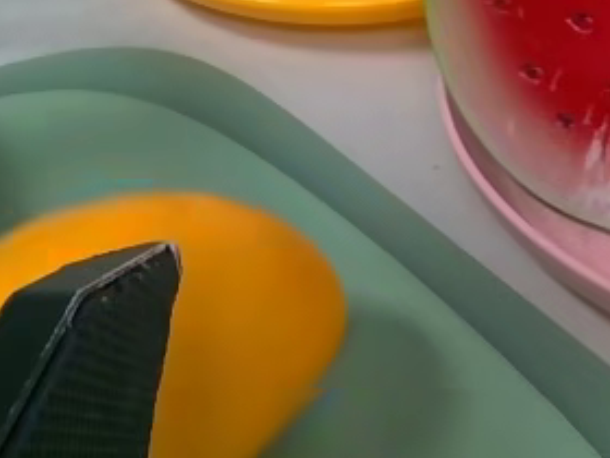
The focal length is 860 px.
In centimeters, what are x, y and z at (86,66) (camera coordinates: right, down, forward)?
(-7.3, -5.5, 29.7)

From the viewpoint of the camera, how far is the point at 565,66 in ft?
0.697

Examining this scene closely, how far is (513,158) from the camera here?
9.10 inches

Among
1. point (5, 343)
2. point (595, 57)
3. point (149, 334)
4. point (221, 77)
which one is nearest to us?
point (5, 343)

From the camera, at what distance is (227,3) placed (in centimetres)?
29.7

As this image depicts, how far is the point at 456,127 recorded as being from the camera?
9.29 inches

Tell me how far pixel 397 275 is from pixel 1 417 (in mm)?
156

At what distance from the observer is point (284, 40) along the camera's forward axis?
0.977ft

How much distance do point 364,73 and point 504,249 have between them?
0.292 feet

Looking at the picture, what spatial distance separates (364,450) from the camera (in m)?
0.180

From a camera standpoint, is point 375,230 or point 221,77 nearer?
point 375,230

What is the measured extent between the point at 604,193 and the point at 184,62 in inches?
5.77

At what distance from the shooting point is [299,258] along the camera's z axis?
6.90 inches

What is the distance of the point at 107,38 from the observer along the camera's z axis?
0.309 meters

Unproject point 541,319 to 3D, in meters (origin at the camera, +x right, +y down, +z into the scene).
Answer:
(0.056, 0.022, 0.201)

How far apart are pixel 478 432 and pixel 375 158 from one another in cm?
9.5

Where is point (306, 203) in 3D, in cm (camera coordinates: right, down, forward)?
(0.1, -0.7, 23.7)

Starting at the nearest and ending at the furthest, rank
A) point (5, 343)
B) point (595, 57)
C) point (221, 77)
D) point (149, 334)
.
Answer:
point (5, 343)
point (149, 334)
point (595, 57)
point (221, 77)

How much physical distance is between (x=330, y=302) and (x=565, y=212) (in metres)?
0.078

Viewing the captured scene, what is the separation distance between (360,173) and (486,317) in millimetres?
62

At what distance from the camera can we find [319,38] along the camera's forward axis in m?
0.296

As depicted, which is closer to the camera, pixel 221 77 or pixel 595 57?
pixel 595 57
